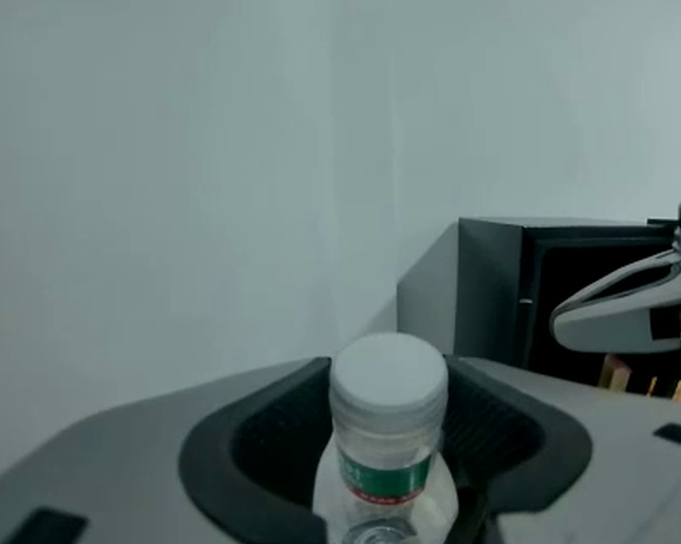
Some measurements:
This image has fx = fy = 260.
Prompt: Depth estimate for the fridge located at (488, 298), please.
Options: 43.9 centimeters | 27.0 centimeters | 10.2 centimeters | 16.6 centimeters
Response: 43.9 centimeters

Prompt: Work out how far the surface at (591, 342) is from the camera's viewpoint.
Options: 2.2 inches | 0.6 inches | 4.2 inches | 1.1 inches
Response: 4.2 inches

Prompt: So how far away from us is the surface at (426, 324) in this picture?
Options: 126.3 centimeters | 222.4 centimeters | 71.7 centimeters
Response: 71.7 centimeters

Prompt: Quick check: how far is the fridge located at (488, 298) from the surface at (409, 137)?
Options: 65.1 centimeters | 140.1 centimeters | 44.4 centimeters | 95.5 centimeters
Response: 44.4 centimeters

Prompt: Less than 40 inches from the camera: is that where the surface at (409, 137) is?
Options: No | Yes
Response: Yes

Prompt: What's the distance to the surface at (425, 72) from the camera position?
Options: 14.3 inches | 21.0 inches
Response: 21.0 inches

